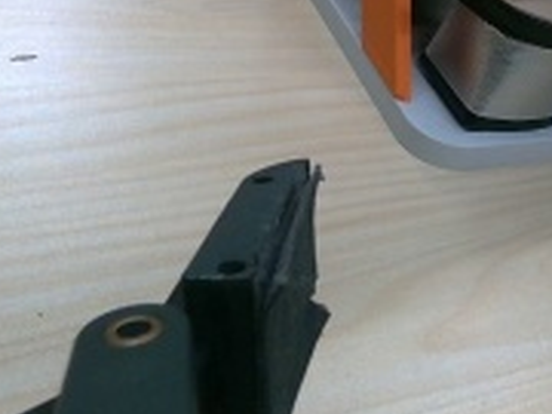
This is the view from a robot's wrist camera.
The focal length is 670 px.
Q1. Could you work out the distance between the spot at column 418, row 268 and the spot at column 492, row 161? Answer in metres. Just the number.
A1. 0.068

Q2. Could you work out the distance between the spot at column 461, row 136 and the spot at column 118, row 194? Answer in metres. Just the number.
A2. 0.129

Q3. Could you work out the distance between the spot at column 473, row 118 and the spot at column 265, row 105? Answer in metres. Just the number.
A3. 0.084

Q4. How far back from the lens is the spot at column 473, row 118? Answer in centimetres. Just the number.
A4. 25.9

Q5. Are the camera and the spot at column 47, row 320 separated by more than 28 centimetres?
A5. No.

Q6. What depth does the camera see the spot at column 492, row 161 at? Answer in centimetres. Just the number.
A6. 26.1

